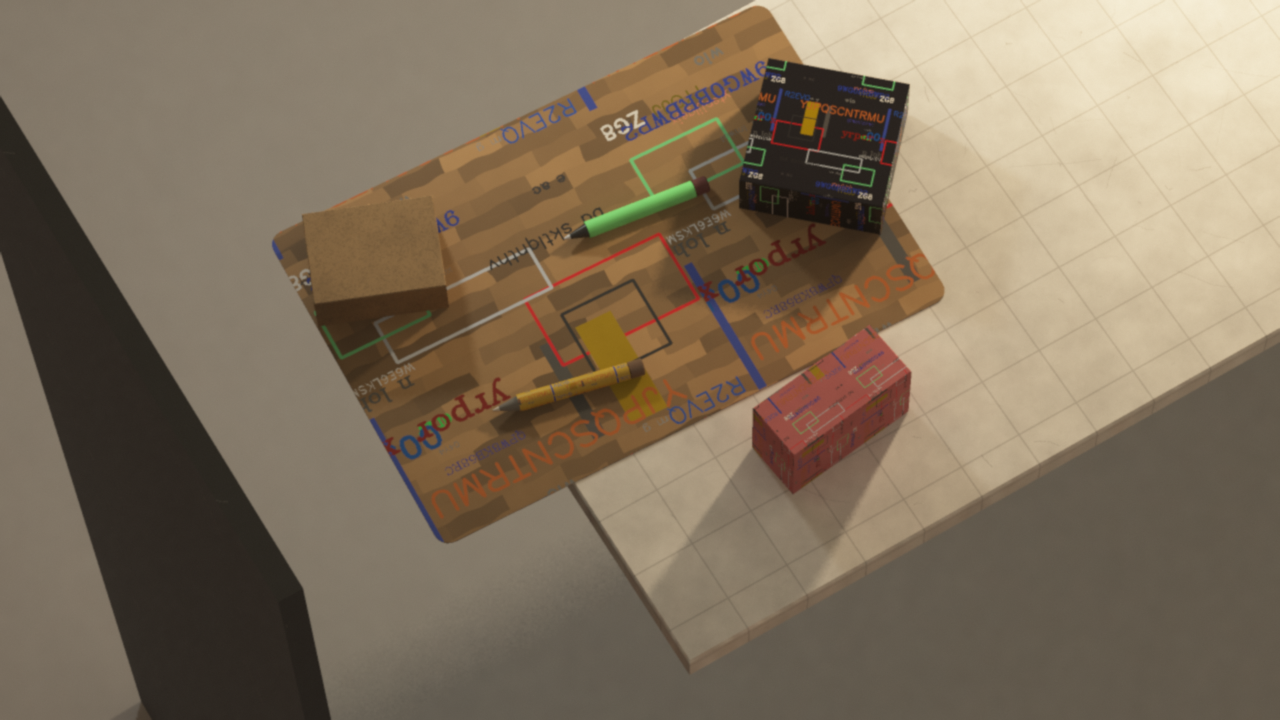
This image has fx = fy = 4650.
please estimate depth for the marker located at <574, 386>
Use cm. Digits only.
=> 391
please estimate depth for the box located at <824, 146>
Use cm. Digits only.
=> 396
please estimate depth for pixel <1132, 2>
Use cm. Digits only.
=> 408
please estimate depth for pixel <1230, 448>
Use cm. Digits only.
=> 474
please estimate depth for pixel <115, 423>
Use cm. Digits only.
=> 360
